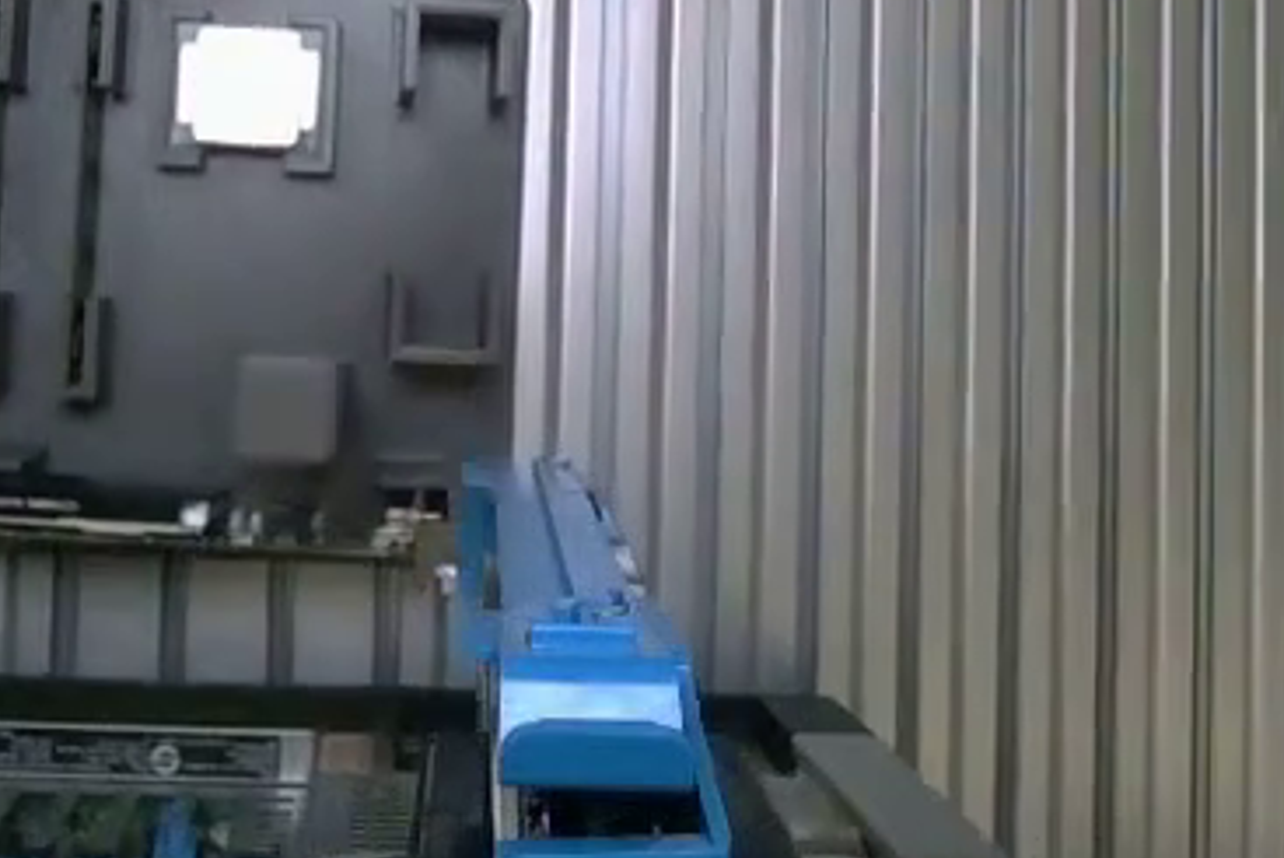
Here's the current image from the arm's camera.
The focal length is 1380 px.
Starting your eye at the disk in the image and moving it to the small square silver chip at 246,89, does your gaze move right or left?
left

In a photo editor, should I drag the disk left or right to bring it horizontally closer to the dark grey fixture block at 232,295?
left

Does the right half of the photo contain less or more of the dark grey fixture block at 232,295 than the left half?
less

